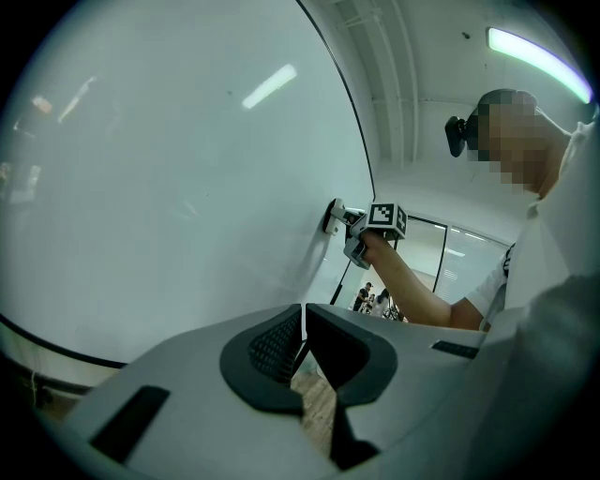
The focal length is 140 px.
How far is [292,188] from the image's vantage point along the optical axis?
29.7 centimetres

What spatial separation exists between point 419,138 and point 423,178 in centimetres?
66.0

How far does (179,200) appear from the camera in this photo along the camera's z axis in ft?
0.48

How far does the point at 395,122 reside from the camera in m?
1.42

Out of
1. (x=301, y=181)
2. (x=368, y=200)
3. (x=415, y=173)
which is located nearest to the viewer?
(x=301, y=181)

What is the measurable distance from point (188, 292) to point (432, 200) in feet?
9.03

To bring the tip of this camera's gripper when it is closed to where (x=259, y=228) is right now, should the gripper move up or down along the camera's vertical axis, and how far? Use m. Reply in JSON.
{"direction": "up", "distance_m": 0.071}

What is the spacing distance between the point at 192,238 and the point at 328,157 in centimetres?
37.5

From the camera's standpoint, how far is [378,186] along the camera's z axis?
211.4 cm

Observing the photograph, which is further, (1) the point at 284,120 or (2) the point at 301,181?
(2) the point at 301,181

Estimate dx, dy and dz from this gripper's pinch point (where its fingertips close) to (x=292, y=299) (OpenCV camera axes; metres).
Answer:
(-0.039, 0.136, 0.300)

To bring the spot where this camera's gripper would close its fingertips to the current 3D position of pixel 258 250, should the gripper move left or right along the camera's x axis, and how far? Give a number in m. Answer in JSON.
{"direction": "left", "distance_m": 0.095}

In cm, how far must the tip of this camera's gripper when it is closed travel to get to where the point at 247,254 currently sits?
18.2

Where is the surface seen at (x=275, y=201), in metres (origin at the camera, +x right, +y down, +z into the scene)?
(-0.055, -0.072, 0.270)

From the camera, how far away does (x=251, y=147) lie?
7.97 inches

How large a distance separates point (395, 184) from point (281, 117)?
2.45 m

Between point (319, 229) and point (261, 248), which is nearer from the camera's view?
point (261, 248)

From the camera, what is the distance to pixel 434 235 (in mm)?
2157

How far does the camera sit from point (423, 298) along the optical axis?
0.791 ft

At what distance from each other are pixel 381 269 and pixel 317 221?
211 millimetres

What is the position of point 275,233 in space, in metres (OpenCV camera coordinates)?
(-0.058, -0.008, 0.292)

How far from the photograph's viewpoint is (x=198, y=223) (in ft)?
0.57

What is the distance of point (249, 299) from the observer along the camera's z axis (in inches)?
11.07

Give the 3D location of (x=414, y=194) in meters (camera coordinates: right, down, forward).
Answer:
(1.762, -0.680, 1.845)

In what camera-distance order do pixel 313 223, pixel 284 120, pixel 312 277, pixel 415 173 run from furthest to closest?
1. pixel 415 173
2. pixel 312 277
3. pixel 313 223
4. pixel 284 120

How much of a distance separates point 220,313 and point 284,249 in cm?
19.1

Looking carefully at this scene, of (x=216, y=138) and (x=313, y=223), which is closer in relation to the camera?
(x=216, y=138)
